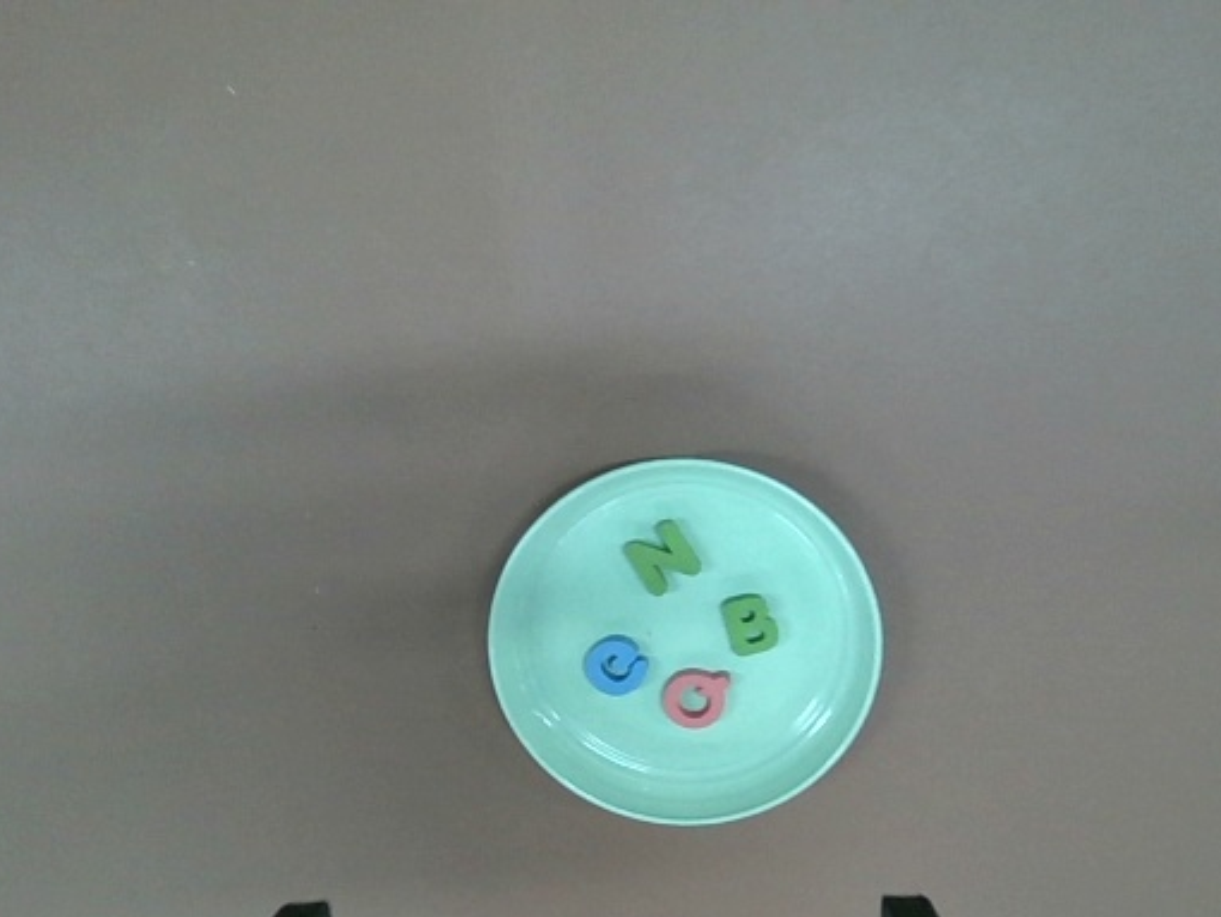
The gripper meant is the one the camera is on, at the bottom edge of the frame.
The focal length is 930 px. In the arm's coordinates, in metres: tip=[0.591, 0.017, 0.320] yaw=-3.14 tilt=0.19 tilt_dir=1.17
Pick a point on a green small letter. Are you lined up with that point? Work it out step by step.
Green small letter: at (659, 556)
Where the gripper would land: (687, 516)
Gap right in the image ≈ -0.014 m
Gap up in the image ≈ -0.020 m
Image right, in the arm's axes = (cos(yaw), sin(yaw)) = (cos(-3.14), sin(-3.14)) = (-1.000, -0.002)
Image up, in the arm's axes = (-sin(yaw), cos(yaw)) = (0.002, -1.000)
Move = gap right × image right + gap up × image up = -0.014 × (-1.000, -0.002) + (-0.020) × (0.002, -1.000) = (0.014, 0.020) m
Target = tip + move = (0.591, 0.017) + (0.014, 0.020) = (0.605, 0.037) m
Length of the move = √(0.014² + 0.020²) = 0.024 m
Lined up (within 0.02 m)? 0.024 ≥ 0.02, so no
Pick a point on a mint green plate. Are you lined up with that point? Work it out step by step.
Mint green plate: at (633, 741)
Where the gripper would land: (687, 516)
Gap right in the image ≈ -0.030 m
Gap up in the image ≈ -0.125 m
Image right, in the arm's axes = (cos(yaw), sin(yaw)) = (cos(-3.14), sin(-3.14)) = (-1.000, -0.002)
Image up, in the arm's axes = (-sin(yaw), cos(yaw)) = (0.002, -1.000)
Move = gap right × image right + gap up × image up = -0.030 × (-1.000, -0.002) + (-0.125) × (0.002, -1.000) = (0.030, 0.125) m
Target = tip + move = (0.591, 0.017) + (0.030, 0.125) = (0.621, 0.142) m
Length of the move = √(0.030² + 0.125²) = 0.129 m
Lined up (within 0.02 m)? 0.129 ≥ 0.02, so no
